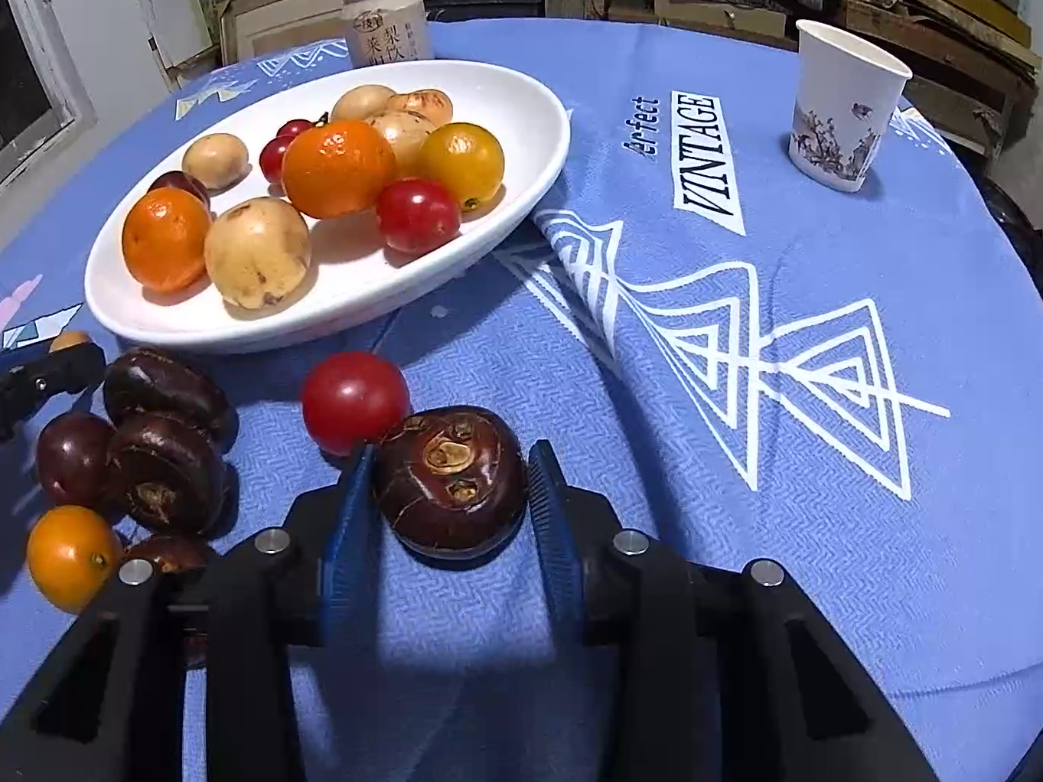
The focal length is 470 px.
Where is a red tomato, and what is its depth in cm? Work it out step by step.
Location: (355, 393)
Opposite edges: (303, 421), (403, 376)
Size in pixels = sqrt((403 - 303)^2 + (421 - 376)^2) = 110 px
Physical size ≈ 3.2 cm
Depth = focal length * physical size / size in pixels = 470 * 3.2 / 110 = 13.7 cm
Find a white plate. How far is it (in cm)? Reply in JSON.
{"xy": [342, 265], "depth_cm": 18.8}
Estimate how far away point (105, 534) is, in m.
0.11
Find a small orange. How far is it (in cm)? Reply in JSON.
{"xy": [337, 165], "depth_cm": 16.3}
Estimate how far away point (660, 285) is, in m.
0.17
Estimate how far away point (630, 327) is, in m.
0.13
